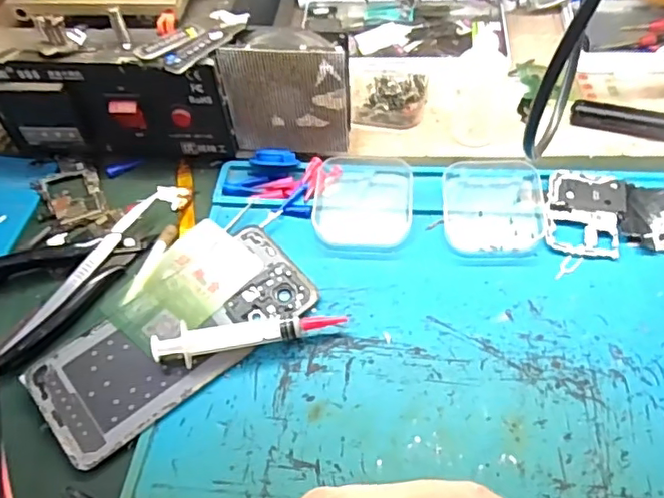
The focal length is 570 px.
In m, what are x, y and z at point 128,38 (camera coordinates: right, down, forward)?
(-0.126, -0.130, 0.366)

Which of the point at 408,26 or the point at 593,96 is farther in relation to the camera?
the point at 408,26

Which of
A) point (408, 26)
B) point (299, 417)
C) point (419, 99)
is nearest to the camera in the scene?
point (299, 417)

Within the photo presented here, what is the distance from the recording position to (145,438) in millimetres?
298

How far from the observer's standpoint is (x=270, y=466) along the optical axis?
284 mm

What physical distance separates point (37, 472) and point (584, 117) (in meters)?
0.42

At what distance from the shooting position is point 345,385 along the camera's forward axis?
1.011 ft

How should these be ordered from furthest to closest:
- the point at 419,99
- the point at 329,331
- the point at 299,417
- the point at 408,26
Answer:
the point at 408,26, the point at 419,99, the point at 329,331, the point at 299,417

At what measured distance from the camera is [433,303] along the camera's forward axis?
0.34 metres

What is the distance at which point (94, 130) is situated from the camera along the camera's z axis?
402mm

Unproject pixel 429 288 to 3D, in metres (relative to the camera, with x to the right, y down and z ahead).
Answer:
(0.059, 0.024, 0.343)

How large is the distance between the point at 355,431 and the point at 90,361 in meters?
0.15

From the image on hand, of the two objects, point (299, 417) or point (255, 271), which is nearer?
point (299, 417)

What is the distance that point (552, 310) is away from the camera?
1.068ft

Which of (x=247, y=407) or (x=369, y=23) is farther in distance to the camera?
(x=369, y=23)

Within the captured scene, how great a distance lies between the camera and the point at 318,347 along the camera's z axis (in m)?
0.32

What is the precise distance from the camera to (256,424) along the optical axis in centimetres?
29.9

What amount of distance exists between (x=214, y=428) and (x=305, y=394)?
0.05 m

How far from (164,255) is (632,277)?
0.29 metres

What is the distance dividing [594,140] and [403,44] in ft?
0.59

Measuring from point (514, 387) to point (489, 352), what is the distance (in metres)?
0.02

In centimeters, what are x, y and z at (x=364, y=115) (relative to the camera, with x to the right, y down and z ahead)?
(2.5, -10.3, 44.5)

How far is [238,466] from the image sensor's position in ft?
0.94
